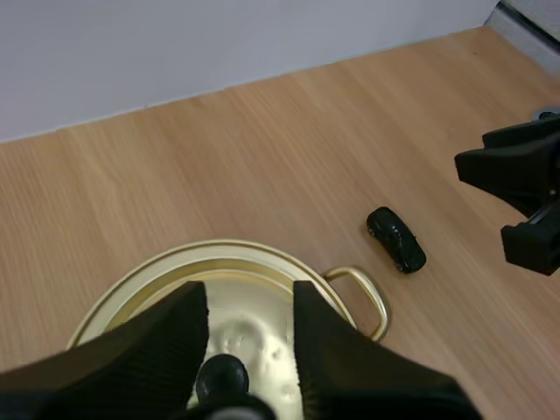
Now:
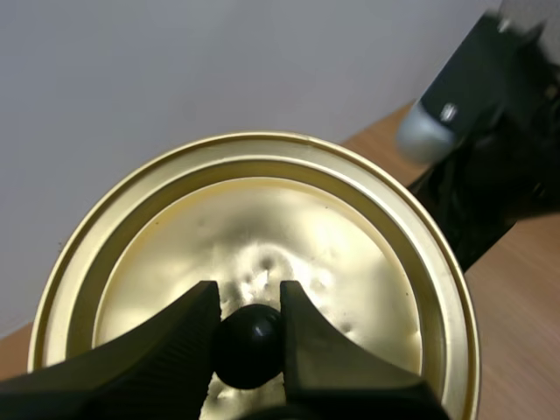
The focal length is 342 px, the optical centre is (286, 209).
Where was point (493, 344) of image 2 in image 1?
[455, 328]
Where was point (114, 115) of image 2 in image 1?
out of view
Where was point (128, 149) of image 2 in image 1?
out of view
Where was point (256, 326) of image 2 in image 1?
moved
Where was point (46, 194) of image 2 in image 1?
out of view
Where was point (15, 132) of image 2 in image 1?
out of view
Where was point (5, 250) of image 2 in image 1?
out of view
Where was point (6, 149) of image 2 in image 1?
out of view
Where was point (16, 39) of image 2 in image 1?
out of view
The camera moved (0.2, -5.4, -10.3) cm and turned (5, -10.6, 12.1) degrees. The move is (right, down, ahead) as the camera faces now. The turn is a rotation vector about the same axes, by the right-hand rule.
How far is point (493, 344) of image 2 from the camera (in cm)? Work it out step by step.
In image 1: (455, 328)
Lens distortion: small
Corrected for the turn = (455, 328) rotated by (-5, 10.6, -12.1) degrees = (580, 328)
Disparity in x = 580 - 493 = 87 px
Pixels from centre = 580 - 286 = 294 px
Depth = (focal length * move right - pixels from centre * move ahead) / disparity = (342 * 0.2 - 294 * (-10.3)) / 87 = (68.4 - (-3028.2)) / 87 = 3096.6 / 87 = 35.6 cm
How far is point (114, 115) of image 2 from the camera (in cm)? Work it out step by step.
In image 1: out of view, so can't triangulate
Estimated depth: about 31.8 cm
